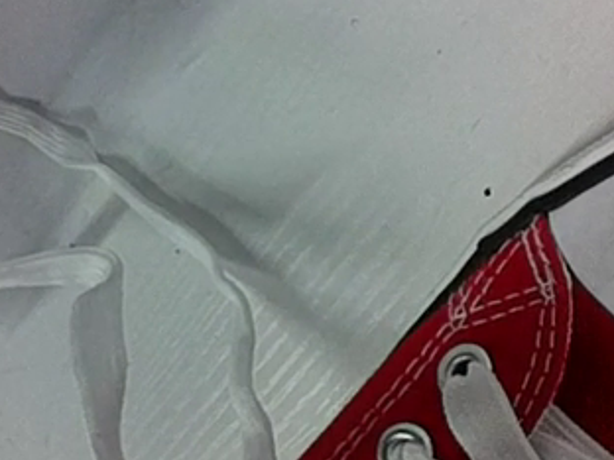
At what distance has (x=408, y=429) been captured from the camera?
10.8 centimetres

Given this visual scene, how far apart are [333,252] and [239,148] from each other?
0.039 m

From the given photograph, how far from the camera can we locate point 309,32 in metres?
0.174

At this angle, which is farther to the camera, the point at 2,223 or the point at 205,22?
the point at 2,223

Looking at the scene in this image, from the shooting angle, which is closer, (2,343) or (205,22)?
(205,22)

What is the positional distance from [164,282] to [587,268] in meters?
0.122

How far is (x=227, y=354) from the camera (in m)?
0.177

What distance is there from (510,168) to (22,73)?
170mm

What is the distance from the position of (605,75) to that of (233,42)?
100 millimetres

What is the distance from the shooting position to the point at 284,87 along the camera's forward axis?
0.176m

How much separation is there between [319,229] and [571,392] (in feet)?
0.267

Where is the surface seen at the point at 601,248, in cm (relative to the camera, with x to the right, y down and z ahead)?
(4.6, 0.3, 10.0)

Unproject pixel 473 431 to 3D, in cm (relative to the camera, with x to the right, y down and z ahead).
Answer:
(2.6, 3.2, 10.2)

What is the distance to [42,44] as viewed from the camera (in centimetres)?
22.0

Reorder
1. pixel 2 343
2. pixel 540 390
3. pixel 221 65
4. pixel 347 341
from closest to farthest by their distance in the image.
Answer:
pixel 540 390 → pixel 347 341 → pixel 221 65 → pixel 2 343

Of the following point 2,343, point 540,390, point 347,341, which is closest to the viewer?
point 540,390

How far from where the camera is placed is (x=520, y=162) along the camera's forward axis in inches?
5.84

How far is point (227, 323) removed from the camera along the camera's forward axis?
0.178 meters

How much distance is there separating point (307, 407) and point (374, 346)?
0.078ft

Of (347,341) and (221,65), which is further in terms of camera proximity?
(221,65)

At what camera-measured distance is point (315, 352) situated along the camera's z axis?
0.546 feet

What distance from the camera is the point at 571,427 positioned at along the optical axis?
102mm

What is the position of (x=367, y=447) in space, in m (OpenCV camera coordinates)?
(0.010, 0.037, 0.112)
